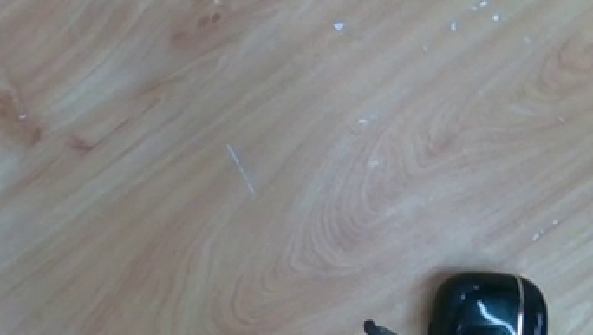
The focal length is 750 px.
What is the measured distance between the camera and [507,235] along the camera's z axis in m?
0.334

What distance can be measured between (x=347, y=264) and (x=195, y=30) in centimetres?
11.5

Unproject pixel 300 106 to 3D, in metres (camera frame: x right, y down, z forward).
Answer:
(0.000, -0.024, 0.320)

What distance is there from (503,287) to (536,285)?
2.9cm

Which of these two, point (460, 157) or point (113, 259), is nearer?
point (113, 259)

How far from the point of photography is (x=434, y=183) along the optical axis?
329mm

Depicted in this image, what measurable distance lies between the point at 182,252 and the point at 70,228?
0.047m

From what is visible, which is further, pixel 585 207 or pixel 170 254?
pixel 585 207

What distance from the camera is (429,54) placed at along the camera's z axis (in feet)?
1.093

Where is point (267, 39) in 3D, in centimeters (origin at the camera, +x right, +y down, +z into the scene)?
(-1.3, -5.2, 31.9)

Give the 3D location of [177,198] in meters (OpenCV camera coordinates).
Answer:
(-0.049, 0.013, 0.306)

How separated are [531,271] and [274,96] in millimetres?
130

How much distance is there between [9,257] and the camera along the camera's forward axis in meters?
0.290

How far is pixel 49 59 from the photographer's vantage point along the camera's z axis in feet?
0.983

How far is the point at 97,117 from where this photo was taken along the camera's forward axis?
302mm

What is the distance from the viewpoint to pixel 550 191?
0.339m

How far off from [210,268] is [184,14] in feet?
0.343

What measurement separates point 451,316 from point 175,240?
113 millimetres

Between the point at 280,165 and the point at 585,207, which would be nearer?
the point at 280,165

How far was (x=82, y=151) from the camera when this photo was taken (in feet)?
0.983

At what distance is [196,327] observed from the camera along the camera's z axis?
11.97 inches
